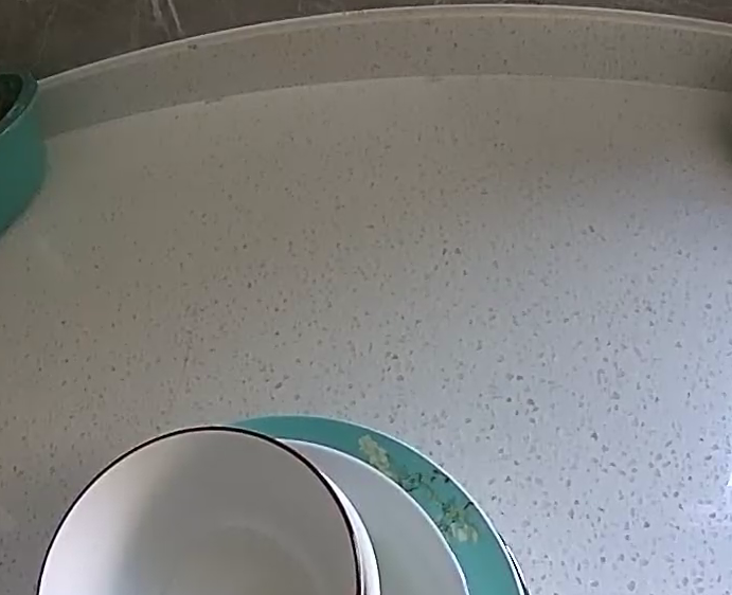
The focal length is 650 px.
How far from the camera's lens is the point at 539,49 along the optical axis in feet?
1.499

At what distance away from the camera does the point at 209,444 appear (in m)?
0.180

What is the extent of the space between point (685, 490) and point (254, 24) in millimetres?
438

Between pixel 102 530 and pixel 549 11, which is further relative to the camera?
pixel 549 11

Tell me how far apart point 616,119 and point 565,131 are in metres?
0.044

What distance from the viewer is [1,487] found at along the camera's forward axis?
0.317m

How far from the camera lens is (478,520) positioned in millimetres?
217

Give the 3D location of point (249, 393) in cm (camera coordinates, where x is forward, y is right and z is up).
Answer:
(33.3, -6.1, -4.9)

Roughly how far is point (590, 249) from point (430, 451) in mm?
156

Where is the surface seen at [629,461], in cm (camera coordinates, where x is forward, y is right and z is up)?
(27.9, 12.4, -7.3)

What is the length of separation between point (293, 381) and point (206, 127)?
26.4cm

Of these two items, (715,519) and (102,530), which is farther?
(715,519)

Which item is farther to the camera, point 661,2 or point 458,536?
point 661,2

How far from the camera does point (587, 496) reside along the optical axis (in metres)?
0.271

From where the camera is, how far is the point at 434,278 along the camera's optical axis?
1.192 feet

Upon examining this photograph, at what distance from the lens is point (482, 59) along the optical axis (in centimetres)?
46.9

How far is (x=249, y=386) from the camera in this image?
335mm
